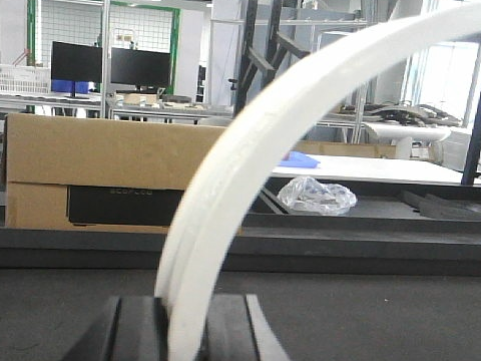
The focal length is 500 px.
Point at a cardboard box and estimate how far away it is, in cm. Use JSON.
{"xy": [107, 174], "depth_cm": 93.0}
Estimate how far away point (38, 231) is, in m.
0.905
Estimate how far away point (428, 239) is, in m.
1.197
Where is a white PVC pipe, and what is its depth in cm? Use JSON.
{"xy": [268, 128], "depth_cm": 8.7}
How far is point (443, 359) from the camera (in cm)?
74.7
